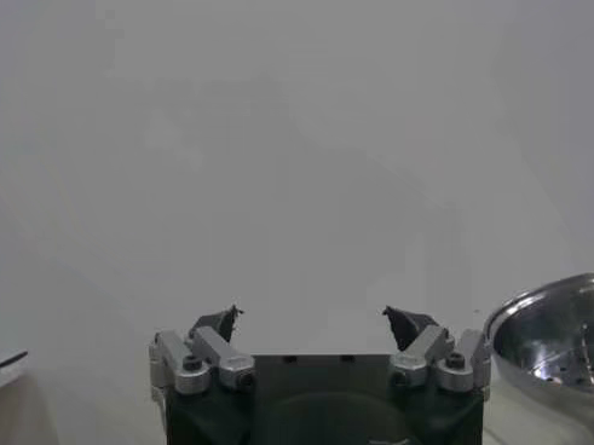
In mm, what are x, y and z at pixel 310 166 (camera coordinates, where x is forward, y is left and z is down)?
(645, -21, -91)

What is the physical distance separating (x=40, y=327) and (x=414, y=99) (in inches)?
28.66

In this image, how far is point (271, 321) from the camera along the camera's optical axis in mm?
676

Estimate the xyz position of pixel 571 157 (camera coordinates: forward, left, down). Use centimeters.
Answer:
(65.3, -44.9, -10.6)

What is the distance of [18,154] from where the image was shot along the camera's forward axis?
0.632m

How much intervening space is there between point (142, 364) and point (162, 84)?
468 mm

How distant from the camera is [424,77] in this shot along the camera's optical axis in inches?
24.93

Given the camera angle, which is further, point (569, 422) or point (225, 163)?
point (225, 163)

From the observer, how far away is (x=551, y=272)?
2.239 feet

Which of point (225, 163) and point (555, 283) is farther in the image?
point (225, 163)

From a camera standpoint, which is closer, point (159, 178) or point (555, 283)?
point (555, 283)

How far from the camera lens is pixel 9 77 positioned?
2.030ft

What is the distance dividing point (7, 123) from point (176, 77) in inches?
11.12

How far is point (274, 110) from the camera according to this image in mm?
634

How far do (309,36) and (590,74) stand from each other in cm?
45.5

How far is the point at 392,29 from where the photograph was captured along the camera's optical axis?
2.044 feet

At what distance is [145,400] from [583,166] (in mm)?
837

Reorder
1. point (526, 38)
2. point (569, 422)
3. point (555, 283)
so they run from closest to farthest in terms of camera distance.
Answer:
point (569, 422)
point (555, 283)
point (526, 38)

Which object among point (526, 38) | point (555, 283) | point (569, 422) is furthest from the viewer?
point (526, 38)

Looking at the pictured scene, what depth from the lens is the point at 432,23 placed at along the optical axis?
2.045 ft

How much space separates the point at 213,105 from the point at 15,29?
33.0 cm

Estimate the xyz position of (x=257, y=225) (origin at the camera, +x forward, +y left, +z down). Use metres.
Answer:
(0.655, 0.066, 0.005)

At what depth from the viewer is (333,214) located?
65.6cm
